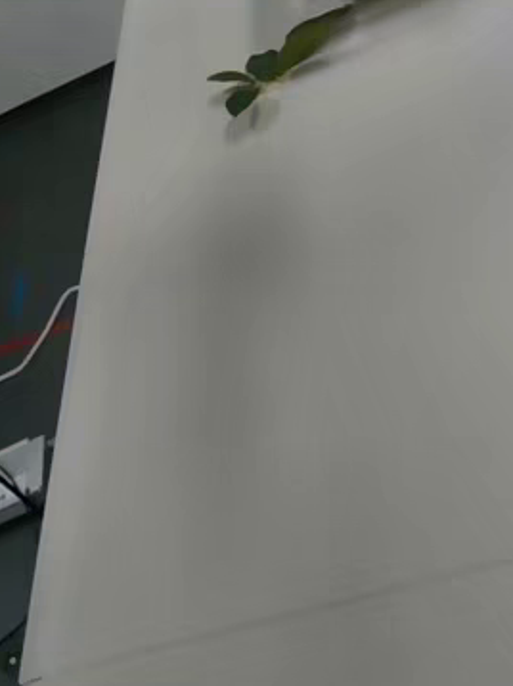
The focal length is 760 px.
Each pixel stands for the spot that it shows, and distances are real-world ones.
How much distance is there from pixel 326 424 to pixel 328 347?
0.05 m

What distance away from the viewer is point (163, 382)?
45.6 cm

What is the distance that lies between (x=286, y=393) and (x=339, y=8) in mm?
388

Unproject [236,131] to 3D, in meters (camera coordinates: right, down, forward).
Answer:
(-0.016, -0.167, 0.590)

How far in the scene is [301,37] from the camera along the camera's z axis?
0.61m

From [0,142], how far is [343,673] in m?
2.51

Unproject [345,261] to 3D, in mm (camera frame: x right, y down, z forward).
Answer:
(53, -49, 448)

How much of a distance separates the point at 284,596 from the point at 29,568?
1152 millimetres

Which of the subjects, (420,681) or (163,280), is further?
(163,280)

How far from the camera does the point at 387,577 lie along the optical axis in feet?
1.06

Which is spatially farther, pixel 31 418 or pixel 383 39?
pixel 31 418

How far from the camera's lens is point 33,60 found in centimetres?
242.6

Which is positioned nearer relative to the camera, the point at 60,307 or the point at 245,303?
the point at 245,303

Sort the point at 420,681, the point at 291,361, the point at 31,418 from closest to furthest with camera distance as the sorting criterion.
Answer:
the point at 420,681
the point at 291,361
the point at 31,418

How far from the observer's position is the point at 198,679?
335 millimetres

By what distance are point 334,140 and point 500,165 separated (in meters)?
0.13

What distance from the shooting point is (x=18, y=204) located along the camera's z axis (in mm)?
2199

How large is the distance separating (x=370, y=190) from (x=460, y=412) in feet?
0.59

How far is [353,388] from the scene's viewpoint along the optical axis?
15.38 inches

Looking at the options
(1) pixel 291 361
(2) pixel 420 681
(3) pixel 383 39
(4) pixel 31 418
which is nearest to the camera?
(2) pixel 420 681

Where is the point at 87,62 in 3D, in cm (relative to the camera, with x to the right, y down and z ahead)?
(-55.1, -91.7, 244.3)

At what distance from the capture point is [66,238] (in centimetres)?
197.6

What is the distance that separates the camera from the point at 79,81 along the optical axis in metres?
2.52
